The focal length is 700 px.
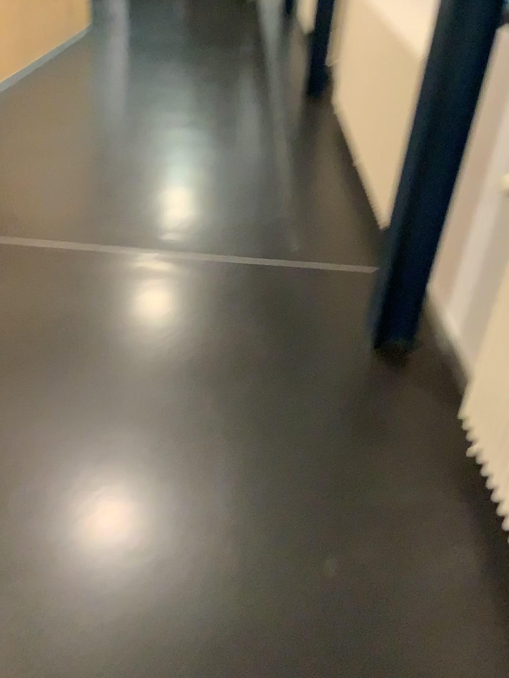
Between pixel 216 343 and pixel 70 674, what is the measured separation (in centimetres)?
126

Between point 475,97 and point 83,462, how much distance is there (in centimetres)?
164

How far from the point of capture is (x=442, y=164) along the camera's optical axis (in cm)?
222

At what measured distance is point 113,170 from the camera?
154 inches

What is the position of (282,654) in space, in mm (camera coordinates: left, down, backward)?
(-62, 684, -1560)

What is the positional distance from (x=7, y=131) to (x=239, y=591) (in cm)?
367

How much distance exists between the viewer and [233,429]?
2.15 meters

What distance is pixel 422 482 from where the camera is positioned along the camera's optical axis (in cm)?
203

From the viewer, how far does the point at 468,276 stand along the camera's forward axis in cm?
229

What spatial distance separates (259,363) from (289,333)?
0.23 meters

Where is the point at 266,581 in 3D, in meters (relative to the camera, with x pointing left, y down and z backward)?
(-0.03, 0.58, -1.71)

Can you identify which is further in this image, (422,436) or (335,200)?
(335,200)

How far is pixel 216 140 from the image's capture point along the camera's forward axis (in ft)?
14.9

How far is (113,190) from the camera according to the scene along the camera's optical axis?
3.63 meters

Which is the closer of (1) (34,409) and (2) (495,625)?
(2) (495,625)

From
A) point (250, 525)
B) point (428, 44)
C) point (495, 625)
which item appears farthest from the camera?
point (428, 44)

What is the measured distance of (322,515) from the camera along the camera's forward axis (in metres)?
1.90

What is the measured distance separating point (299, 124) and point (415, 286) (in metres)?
2.60

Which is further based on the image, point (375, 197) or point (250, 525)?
point (375, 197)

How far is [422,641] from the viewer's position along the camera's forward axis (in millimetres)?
1618

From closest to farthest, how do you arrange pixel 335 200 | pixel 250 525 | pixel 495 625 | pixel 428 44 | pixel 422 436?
pixel 495 625 < pixel 250 525 < pixel 428 44 < pixel 422 436 < pixel 335 200

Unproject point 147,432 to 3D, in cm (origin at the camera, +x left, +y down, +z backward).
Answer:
(32, 28, -210)

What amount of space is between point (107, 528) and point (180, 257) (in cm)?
148
